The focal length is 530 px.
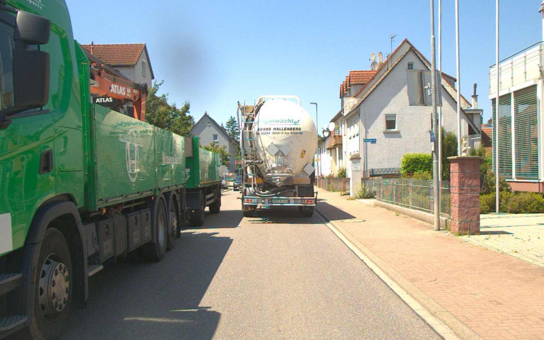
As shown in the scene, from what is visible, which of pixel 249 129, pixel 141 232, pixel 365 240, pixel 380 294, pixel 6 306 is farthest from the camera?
pixel 249 129

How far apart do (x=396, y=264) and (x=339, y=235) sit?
451 cm

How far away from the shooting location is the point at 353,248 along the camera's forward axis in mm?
10953

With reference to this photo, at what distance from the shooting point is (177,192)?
1128cm

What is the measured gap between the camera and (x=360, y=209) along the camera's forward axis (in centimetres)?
2102

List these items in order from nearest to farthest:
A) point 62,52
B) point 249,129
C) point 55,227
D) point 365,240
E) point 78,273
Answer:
point 62,52, point 55,227, point 78,273, point 365,240, point 249,129

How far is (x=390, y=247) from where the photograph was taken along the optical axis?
34.6 feet

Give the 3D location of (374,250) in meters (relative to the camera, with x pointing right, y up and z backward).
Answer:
(1.99, -1.49, -10.30)

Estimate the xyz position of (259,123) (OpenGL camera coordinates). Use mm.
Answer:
(-367, 1370, -16343)

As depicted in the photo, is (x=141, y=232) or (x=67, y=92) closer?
(x=67, y=92)

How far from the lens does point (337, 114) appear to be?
57.8m

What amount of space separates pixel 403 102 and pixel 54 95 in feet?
141

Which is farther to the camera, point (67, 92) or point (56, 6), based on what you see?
point (56, 6)

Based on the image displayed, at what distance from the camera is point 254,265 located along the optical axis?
28.9ft

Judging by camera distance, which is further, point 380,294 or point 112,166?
point 380,294

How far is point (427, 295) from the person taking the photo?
21.5 feet

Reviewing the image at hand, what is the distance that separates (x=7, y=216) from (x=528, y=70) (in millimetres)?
19068

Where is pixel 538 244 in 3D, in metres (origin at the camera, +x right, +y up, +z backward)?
(5.30, -1.41, -10.47)

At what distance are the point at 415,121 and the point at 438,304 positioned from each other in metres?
40.6

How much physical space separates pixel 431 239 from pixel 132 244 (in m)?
6.85

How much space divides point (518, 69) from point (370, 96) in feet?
83.4

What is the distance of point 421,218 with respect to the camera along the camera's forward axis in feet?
51.5

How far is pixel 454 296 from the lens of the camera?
20.9ft
